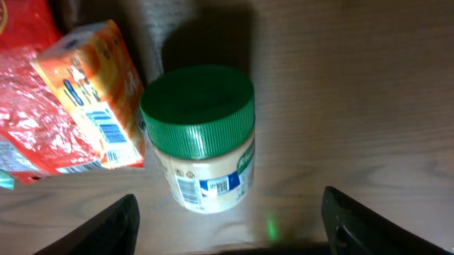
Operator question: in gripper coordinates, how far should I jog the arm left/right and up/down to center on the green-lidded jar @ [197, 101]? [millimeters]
15 mm to the left, 32 mm up.
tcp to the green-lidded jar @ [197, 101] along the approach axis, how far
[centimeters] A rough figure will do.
5 cm.
